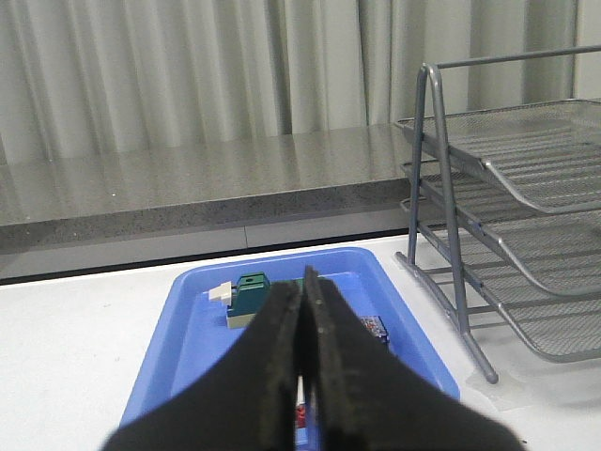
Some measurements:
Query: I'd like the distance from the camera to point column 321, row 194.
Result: Looks like 0.721 m.
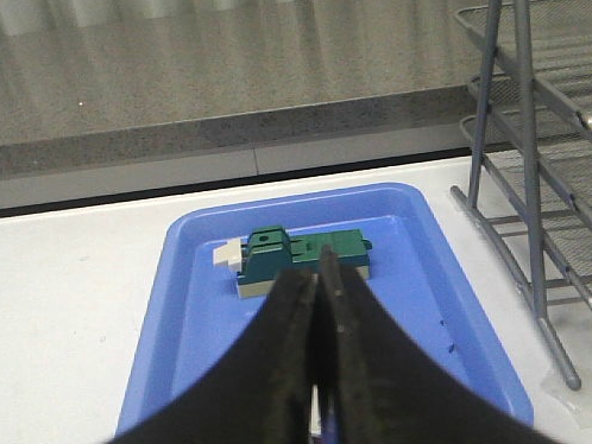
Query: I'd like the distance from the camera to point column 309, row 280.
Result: Looks like 0.114 m.
